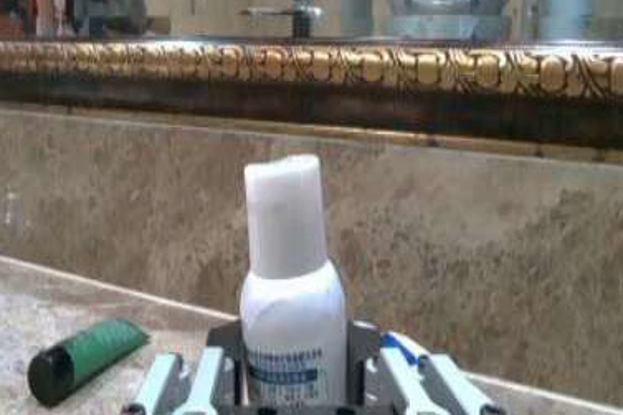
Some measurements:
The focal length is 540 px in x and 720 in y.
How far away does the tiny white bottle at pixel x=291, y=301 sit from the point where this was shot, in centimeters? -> 19.2 cm
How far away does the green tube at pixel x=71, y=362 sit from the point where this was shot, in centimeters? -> 34.7 cm
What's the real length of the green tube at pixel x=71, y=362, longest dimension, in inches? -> 3.2 in
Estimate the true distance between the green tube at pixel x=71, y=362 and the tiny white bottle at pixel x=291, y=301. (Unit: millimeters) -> 213 mm
